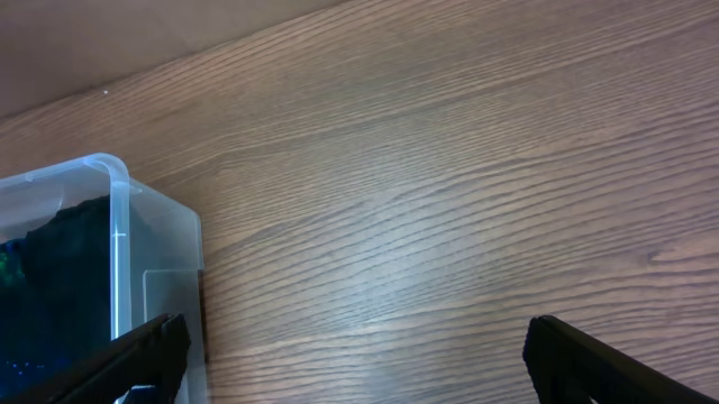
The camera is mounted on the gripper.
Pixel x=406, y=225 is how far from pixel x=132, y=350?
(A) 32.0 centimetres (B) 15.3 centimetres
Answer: (A) 32.0 centimetres
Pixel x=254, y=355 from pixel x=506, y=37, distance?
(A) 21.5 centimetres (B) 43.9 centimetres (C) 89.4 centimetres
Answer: (B) 43.9 centimetres
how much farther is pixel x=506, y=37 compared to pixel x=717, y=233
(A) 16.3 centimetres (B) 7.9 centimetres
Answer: (B) 7.9 centimetres
